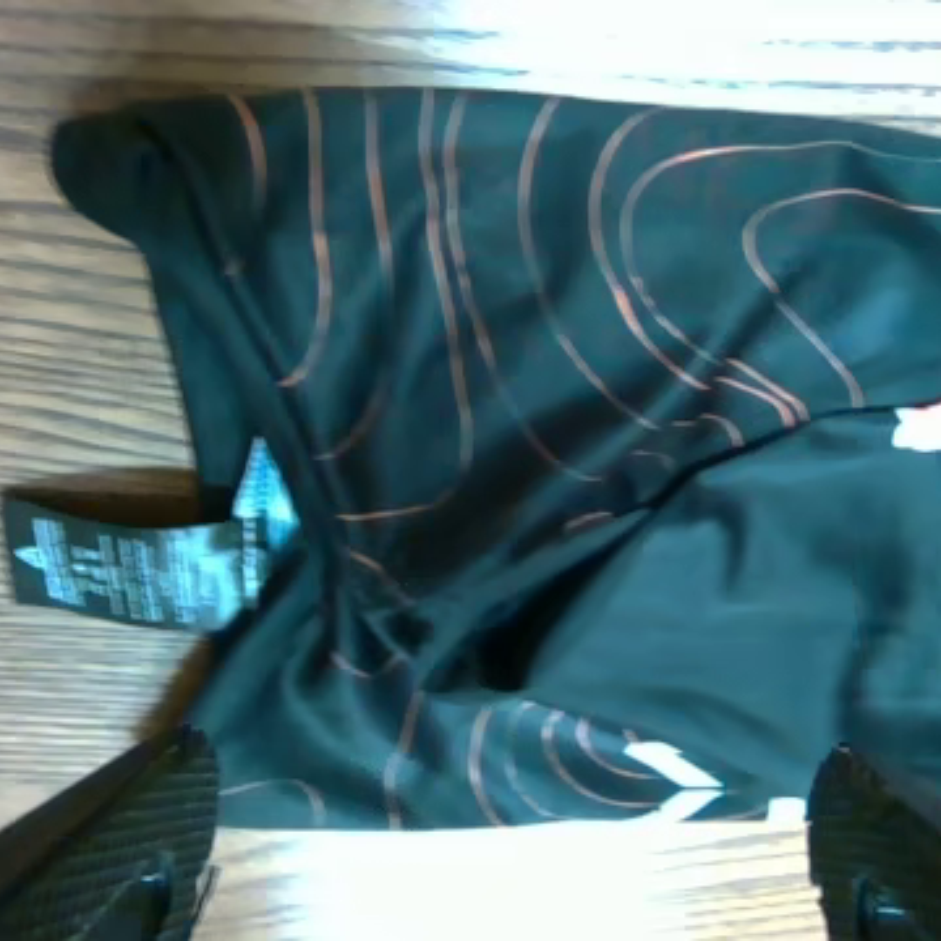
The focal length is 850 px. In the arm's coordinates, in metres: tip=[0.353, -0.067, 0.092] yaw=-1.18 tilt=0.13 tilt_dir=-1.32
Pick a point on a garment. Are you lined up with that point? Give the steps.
Garment: at (782, 419)
Where the gripper would land: (467, 479)
Error right in the picture ≈ 0.066 m
Error up in the picture ≈ 0.003 m
Picture right, in the arm's axes = (cos(yaw), sin(yaw)) = (cos(-1.18), sin(-1.18)) = (0.381, -0.925)
Picture up, in the arm's axes = (-sin(yaw), cos(yaw)) = (0.925, 0.381)
Move = error right × picture right + error up × picture up = 0.066 × (0.381, -0.925) + 0.003 × (0.925, 0.381) = (0.028, -0.060) m
New position = tip + move = (0.353, -0.067) + (0.028, -0.060) = (0.381, -0.127) m
Length of the move = √(0.028² + (-0.060)²) = 0.066 m
Lined up (within 0.02 m)? 0.066 ≥ 0.02, so no
